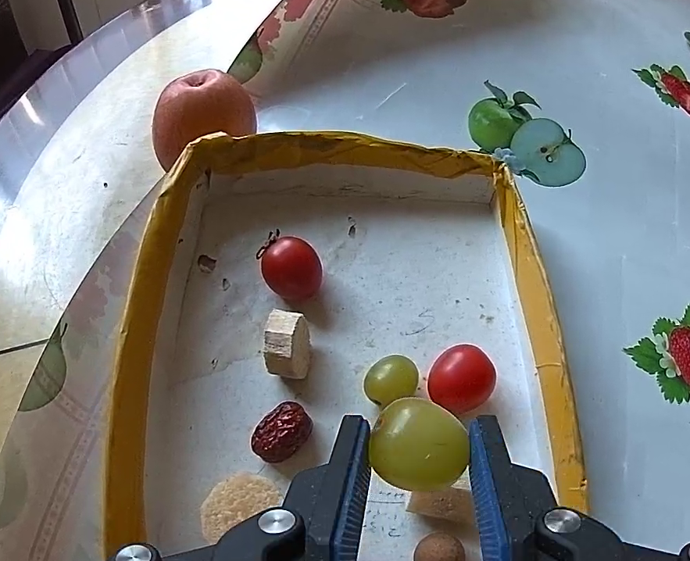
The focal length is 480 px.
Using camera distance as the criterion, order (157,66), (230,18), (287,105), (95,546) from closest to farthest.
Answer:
1. (95,546)
2. (287,105)
3. (157,66)
4. (230,18)

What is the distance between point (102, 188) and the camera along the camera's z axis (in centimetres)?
34.7

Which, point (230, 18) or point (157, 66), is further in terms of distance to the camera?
point (230, 18)

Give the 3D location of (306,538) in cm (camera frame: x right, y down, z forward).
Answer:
(-0.8, 4.5, 7.7)

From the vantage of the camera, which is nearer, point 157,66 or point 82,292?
point 82,292

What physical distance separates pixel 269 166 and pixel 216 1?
0.39m

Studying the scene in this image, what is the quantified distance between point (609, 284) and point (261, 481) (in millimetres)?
231

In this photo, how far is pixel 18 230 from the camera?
327 mm

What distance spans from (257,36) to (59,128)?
0.727ft

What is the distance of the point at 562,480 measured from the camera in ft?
0.60

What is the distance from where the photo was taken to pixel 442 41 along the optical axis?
0.36m

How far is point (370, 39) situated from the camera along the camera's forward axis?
1.170 feet

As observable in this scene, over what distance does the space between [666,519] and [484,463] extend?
0.18 m

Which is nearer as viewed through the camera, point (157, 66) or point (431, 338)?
point (431, 338)

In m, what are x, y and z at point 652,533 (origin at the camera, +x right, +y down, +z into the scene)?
(0.153, 0.130, 0.185)

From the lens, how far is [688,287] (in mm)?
269

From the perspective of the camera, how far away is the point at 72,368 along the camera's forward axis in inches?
8.57

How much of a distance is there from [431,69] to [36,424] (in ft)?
1.15

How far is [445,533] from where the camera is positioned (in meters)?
0.18

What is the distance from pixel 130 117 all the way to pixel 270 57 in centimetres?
14.9

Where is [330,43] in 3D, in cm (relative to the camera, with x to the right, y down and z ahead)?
(-1.7, -18.9, 35.3)

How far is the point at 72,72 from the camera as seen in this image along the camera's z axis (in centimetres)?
44.3

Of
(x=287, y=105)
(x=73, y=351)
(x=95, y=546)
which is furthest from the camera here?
(x=287, y=105)
